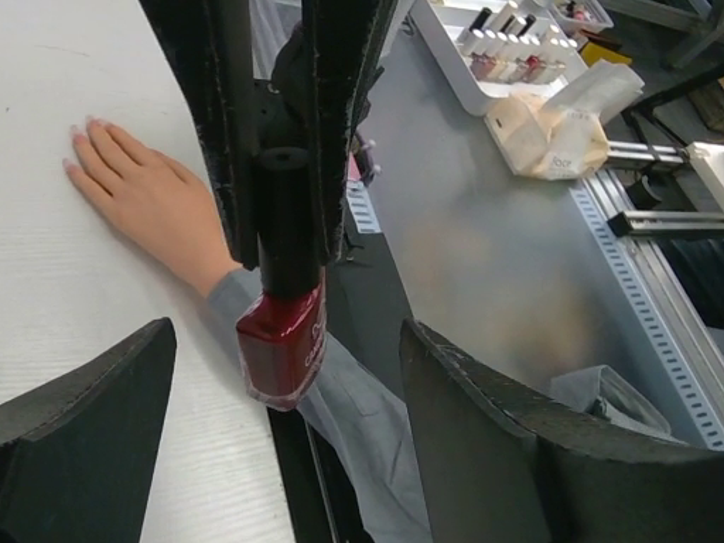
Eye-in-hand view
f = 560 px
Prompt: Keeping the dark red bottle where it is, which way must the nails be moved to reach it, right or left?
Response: right

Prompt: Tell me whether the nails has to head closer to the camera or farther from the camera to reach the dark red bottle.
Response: closer

